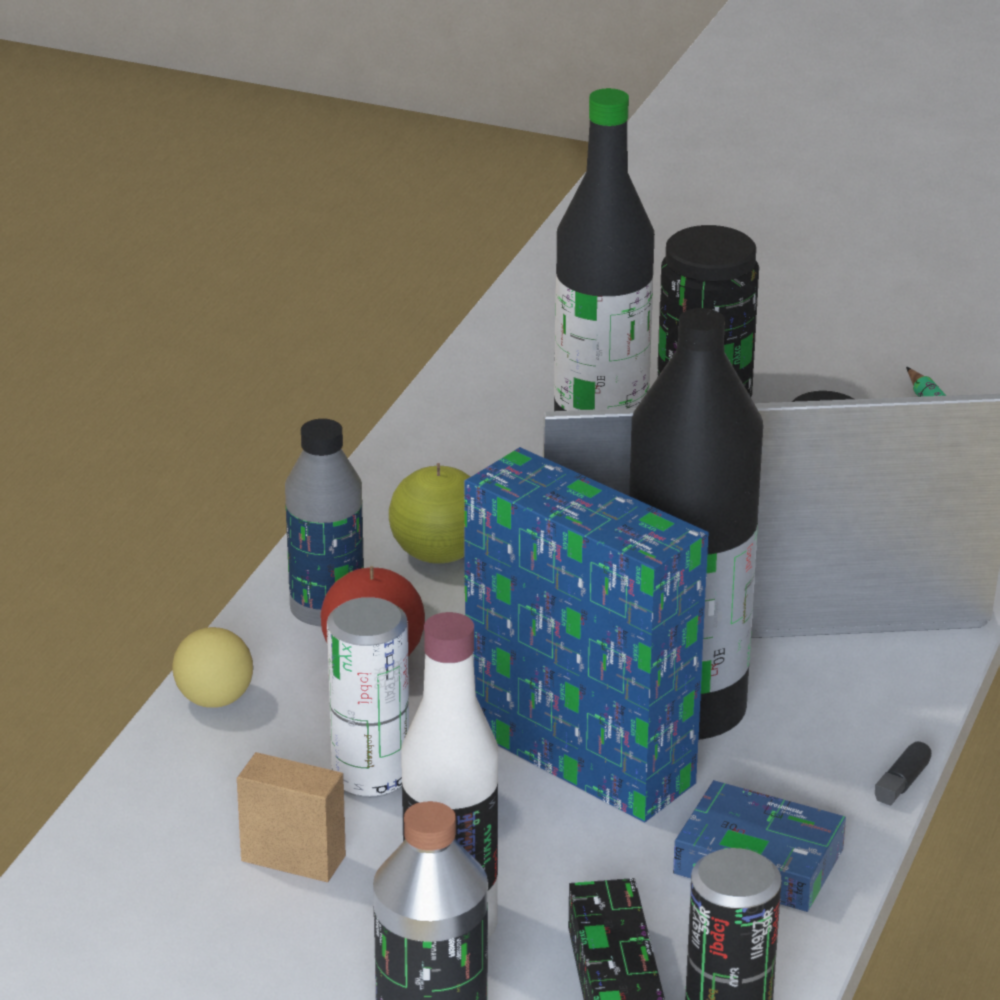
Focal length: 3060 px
[request] Is the can at (368, 694) less than 3.1 metres away from where the picture was taken? (yes/no)
[reply] Yes.
[request] Let me check the distance from point (605, 498) to the bottle at (604, 275). Report lengths in m. No need to be exact.
[reply] ~0.4 metres.
[request] i need the depth for the box at (586, 630)
Report lengths in m. No need to be exact.
[reply] ~2.0 metres.
[request] what is distance of the plug at (903, 772) to the camera
Report lengths in m. No need to be exact.
[reply] ~2.1 metres.
[request] Check if the bottle at (604, 275) is closer to camera than point (894, 924). (yes/no)
[reply] Yes.
